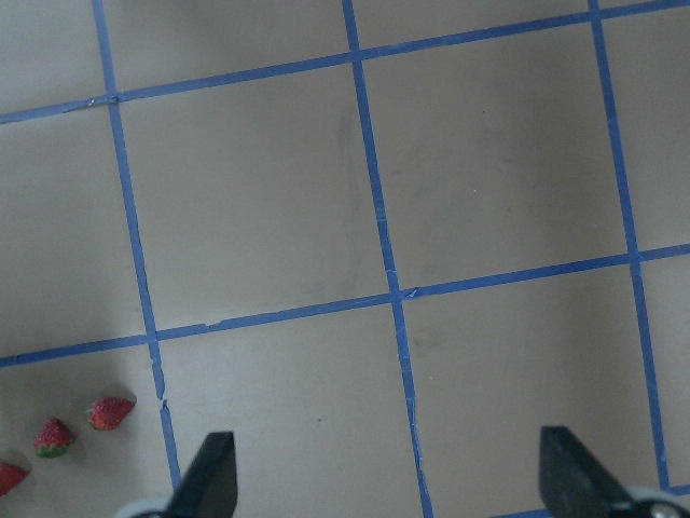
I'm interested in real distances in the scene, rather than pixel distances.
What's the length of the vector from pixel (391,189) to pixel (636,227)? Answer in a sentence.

The estimated distance from pixel (636,227) to pixel (391,189) is 24.2 cm.

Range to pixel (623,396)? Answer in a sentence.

The camera is separated from pixel (623,396) by 49.4 cm.

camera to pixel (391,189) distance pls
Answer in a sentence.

From where the picture was taken, pixel (391,189) is about 48.9 cm away.

